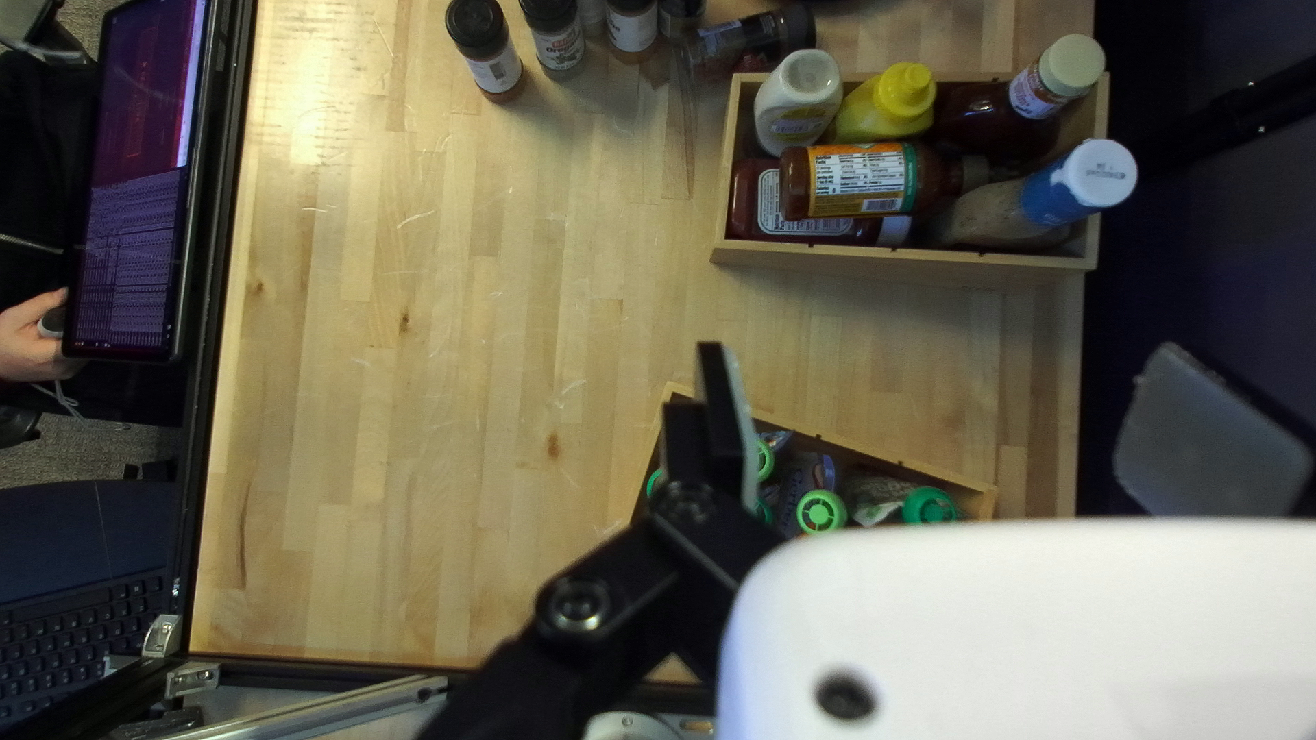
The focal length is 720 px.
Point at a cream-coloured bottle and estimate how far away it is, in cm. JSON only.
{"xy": [797, 101], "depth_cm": 50.4}
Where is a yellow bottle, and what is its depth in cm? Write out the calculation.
Position in the image: (884, 114)
Endpoints: (840, 107), (934, 96)
Span in the image = √((934 − 840)² + (107 − 96)²) = 95 px
Real span ≈ 6.6 cm
Depth = focal length × real span ÷ span in the image = 720 × 6.6 ÷ 95 = 50.0 cm
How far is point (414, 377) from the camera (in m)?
0.64
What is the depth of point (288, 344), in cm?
64.2
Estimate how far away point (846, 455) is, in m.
0.59
